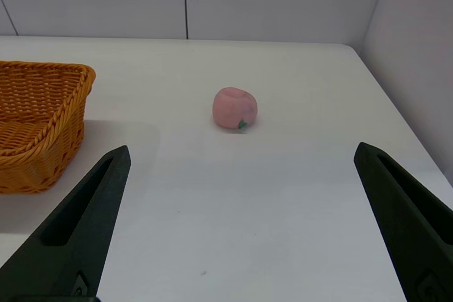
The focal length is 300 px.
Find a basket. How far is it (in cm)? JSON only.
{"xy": [0, 123], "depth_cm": 40.7}
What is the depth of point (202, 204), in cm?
30.9
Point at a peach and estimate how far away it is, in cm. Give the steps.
Position in the image: (235, 108)
Edge pixels: (212, 108), (257, 108)
Apparent span = 257 - 212 = 45 px
Real span ≈ 6.2 cm
Depth = focal length × real span / apparent span = 300 × 6.2 / 45 = 41.3 cm
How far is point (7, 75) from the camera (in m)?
0.38
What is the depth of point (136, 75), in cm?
52.5
